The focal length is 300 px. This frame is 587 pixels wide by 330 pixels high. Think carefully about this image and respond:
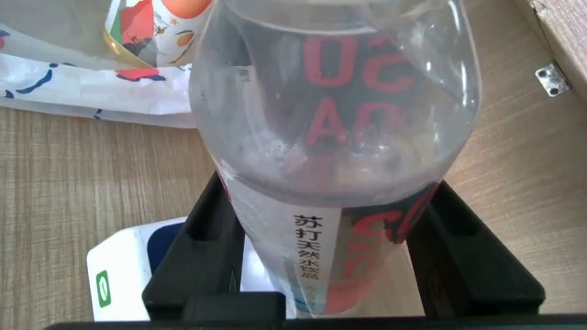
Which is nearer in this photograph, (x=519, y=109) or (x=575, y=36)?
(x=575, y=36)

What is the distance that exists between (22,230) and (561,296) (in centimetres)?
44.2

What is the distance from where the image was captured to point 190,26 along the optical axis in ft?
0.74

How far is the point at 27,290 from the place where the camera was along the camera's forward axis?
0.16 meters

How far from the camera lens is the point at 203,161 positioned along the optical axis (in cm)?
26.5

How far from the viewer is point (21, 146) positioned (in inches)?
7.15

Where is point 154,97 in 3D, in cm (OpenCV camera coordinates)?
(-8.5, -4.1, 18.5)

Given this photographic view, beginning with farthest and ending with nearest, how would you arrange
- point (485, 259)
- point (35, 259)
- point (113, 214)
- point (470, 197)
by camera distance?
point (470, 197) → point (113, 214) → point (35, 259) → point (485, 259)

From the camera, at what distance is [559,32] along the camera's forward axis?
7.06 inches

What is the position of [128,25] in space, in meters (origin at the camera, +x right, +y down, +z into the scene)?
(-0.125, -0.106, 0.226)

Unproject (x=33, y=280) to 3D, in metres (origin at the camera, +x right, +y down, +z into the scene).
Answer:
(-0.140, 0.063, 0.160)

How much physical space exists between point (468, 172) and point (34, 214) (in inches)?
15.54

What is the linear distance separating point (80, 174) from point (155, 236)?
8.6cm

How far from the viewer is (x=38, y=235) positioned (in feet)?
0.56

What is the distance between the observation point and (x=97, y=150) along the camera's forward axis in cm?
21.0

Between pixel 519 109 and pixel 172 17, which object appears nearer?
pixel 172 17

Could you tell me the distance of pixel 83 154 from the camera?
0.666 ft

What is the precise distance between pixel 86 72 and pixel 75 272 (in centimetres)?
11.5

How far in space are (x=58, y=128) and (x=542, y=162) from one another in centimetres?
42.3

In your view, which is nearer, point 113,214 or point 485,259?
point 485,259

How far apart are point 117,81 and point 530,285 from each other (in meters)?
0.20

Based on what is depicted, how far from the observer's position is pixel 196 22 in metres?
0.23

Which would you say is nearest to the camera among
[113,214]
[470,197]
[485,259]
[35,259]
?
[485,259]
